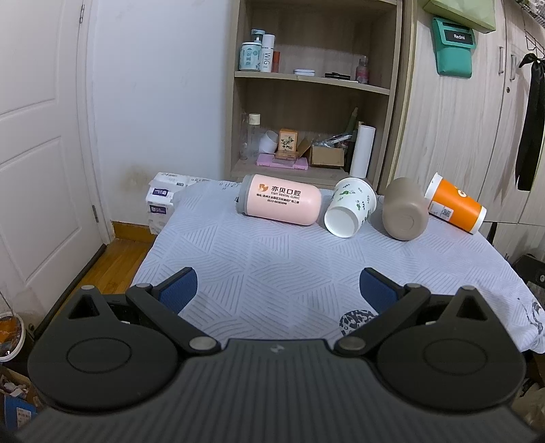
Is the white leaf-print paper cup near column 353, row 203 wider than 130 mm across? no
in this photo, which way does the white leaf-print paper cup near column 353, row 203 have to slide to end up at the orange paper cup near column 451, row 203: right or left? right
